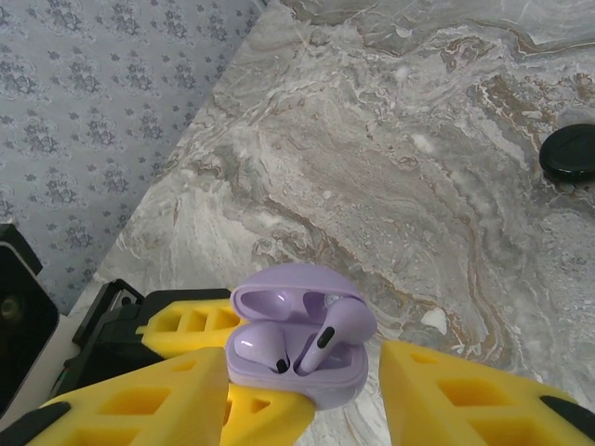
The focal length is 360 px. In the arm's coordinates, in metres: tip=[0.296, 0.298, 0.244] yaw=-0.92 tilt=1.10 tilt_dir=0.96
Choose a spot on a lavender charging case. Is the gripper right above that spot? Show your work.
Lavender charging case: at (297, 371)
Going straight down, the gripper lands at: (352, 377)
Error right in the picture: about -0.016 m
Error up in the picture: about 0.002 m
Picture right, in the arm's axes = (cos(yaw), sin(yaw)) = (cos(-0.92), sin(-0.92)) = (0.606, -0.796)
Picture up, in the arm's axes = (-sin(yaw), cos(yaw)) = (0.796, 0.606)
Move = error right * picture right + error up * picture up = -0.016 * (0.606, -0.796) + 0.002 * (0.796, 0.606) = (-0.008, 0.014) m
Target = tip + move = (0.296, 0.298) + (-0.008, 0.014) = (0.288, 0.312) m
Distance to move = sqrt((-0.008)^2 + 0.014^2) = 0.016 m
Lined up (within 0.02 m)? 0.016 < 0.02, so yes
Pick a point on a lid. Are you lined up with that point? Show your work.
Lid: at (297, 293)
Going straight down, the gripper lands at: (352, 377)
Error right in the picture: about -0.012 m
Error up in the picture: about 0.027 m
Picture right, in the arm's axes = (cos(yaw), sin(yaw)) = (cos(-0.92), sin(-0.92)) = (0.606, -0.796)
Picture up, in the arm's axes = (-sin(yaw), cos(yaw)) = (0.796, 0.606)
Move = error right * picture right + error up * picture up = -0.012 * (0.606, -0.796) + 0.027 * (0.796, 0.606) = (0.014, 0.026) m
Target = tip + move = (0.296, 0.298) + (0.014, 0.026) = (0.310, 0.324) m
Distance to move = sqrt(0.014^2 + 0.026^2) = 0.030 m
Lined up (within 0.02 m)? 0.030 >= 0.02, so no
